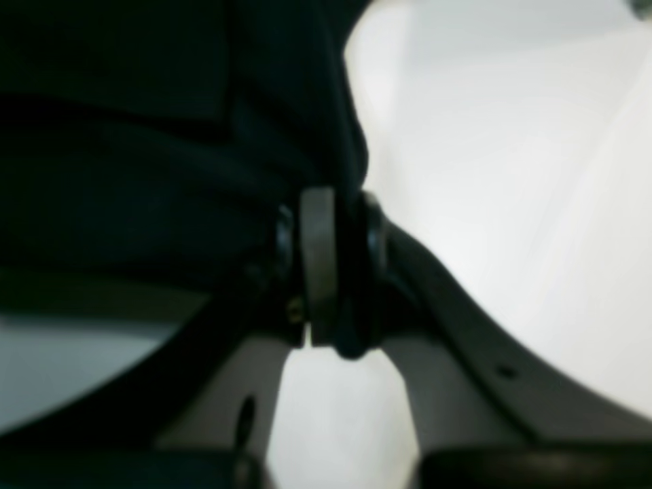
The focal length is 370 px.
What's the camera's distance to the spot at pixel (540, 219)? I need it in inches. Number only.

7.5

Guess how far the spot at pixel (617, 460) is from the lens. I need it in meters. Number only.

0.036

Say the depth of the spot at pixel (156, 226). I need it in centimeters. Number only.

14.4

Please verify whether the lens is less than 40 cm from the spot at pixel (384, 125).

Yes.

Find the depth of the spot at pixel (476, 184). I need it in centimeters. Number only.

18.2

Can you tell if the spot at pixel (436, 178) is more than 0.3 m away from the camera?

No.

